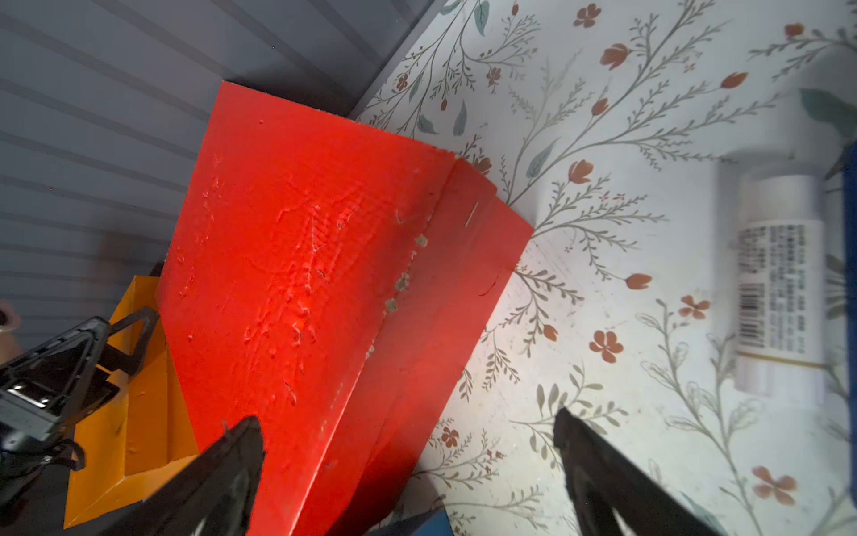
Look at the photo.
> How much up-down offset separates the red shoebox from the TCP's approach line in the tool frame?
up: 0.027 meters
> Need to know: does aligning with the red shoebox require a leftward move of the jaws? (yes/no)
yes
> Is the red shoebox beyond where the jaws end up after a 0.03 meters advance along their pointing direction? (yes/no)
yes
